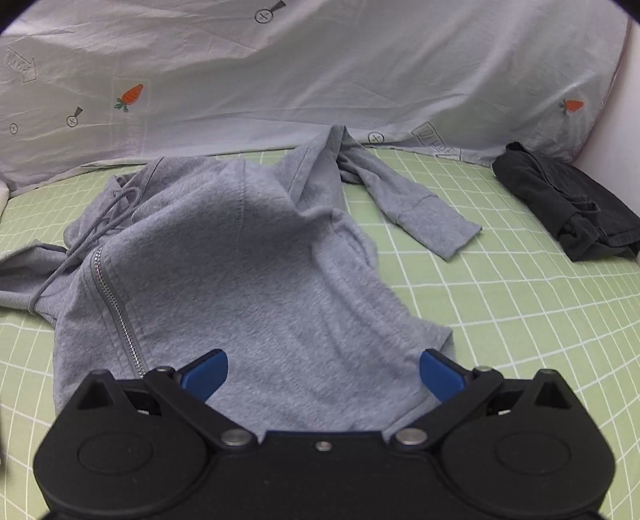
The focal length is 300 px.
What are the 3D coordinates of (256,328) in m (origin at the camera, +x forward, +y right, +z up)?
(0.201, -0.048, -0.036)

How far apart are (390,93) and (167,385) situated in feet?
1.712

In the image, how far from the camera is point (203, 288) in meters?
0.187

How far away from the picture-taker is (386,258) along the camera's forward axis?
29.3cm

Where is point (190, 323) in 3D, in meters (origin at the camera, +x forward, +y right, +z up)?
(0.186, -0.092, -0.032)

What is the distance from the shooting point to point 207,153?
17.59 inches

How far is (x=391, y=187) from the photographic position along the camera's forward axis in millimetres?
375

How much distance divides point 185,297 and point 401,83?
0.468m

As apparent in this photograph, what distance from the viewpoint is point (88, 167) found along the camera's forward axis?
418 mm

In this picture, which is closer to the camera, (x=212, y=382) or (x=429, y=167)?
(x=212, y=382)

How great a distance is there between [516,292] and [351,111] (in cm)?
39.1

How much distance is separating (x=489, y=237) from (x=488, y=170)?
241mm

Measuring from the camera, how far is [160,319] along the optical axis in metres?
0.177

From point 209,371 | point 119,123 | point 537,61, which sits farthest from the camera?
point 119,123

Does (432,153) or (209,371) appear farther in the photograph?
(432,153)

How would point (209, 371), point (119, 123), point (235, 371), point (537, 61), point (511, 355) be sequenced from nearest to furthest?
point (209, 371) → point (235, 371) → point (511, 355) → point (537, 61) → point (119, 123)

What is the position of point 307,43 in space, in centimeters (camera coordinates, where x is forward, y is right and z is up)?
(37.3, -3.1, 37.5)

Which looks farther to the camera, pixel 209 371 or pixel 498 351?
pixel 498 351

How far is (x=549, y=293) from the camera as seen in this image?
0.894ft

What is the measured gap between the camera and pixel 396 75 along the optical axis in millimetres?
409

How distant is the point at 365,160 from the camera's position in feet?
1.310

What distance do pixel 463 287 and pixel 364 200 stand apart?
16.6 centimetres

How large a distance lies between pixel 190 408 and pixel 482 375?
0.277 feet
